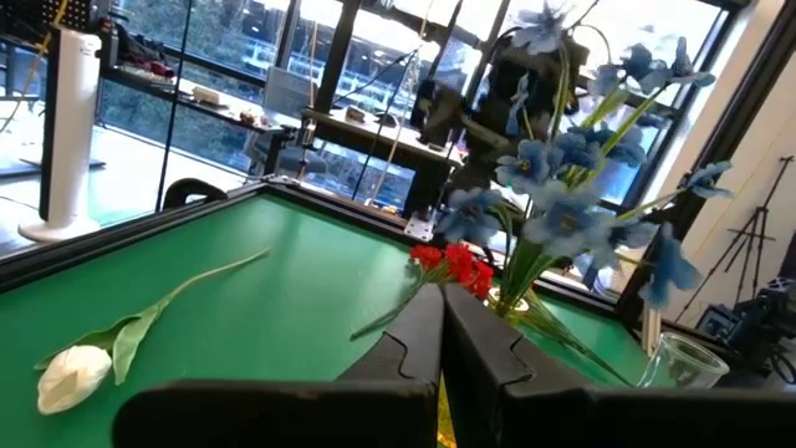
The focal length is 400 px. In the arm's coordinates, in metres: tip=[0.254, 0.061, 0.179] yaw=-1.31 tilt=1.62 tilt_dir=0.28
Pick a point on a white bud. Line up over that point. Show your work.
White bud: at (78, 367)
Spot straight below the gripper: below the picture
Gap right in the picture ≈ -0.166 m
Gap up in the picture ≈ 0.111 m
Picture right, in the arm's axes = (cos(yaw), sin(yaw)) = (cos(-1.31), sin(-1.31)) = (0.258, -0.966)
Picture up, in the arm's axes = (-sin(yaw), cos(yaw)) = (0.966, 0.258)
Move = gap right · picture right + gap up · picture up = -0.166 · (0.258, -0.966) + 0.111 · (0.966, 0.258) = (0.064, 0.189) m
Target = tip + move = (0.254, 0.061) + (0.064, 0.189) = (0.318, 0.250) m
Distance to move = √(0.064² + 0.189²) = 0.200 m
Already lined up (within 0.02 m)? 0.200 ≥ 0.02, so no
